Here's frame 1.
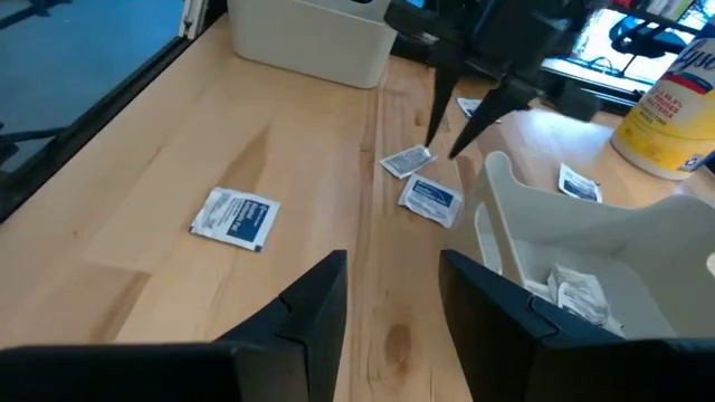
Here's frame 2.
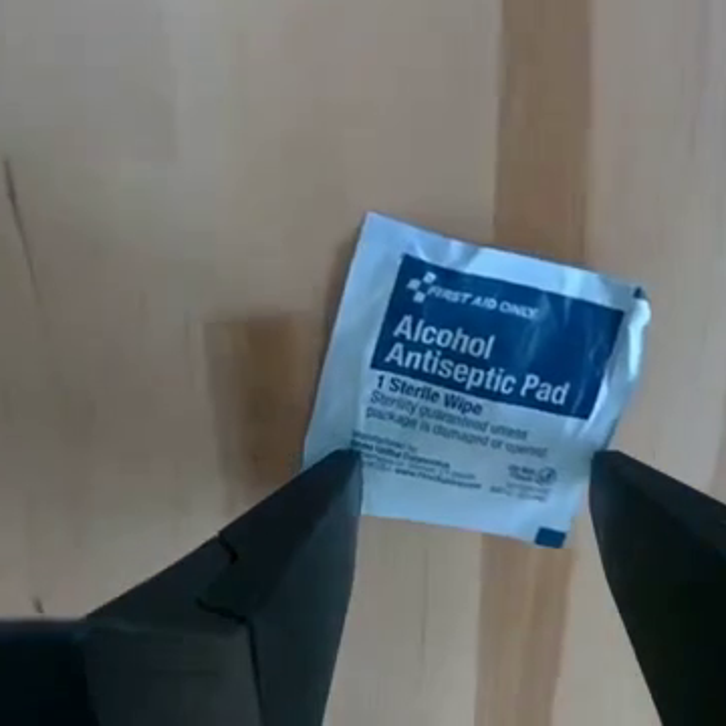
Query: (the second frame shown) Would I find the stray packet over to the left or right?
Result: right
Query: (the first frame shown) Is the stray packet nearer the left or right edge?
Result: left
